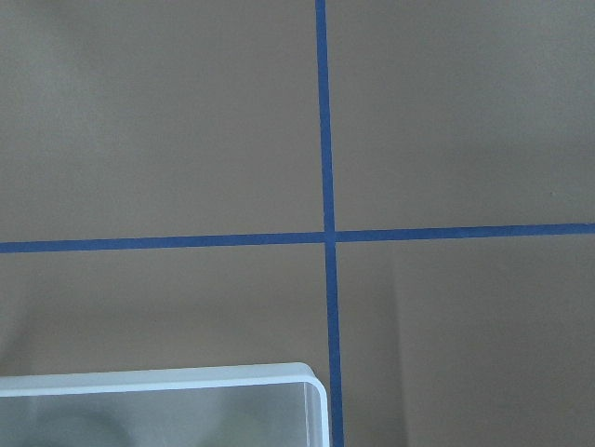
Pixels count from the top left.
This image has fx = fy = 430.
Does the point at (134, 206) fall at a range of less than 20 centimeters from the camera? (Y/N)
N
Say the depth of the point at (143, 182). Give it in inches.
16.2 inches
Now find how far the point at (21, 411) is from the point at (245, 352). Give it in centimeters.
20.8 centimeters
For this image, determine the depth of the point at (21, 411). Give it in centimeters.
38.6 centimeters
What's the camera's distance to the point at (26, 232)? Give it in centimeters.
40.9 centimeters
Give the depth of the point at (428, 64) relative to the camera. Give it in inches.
16.5 inches
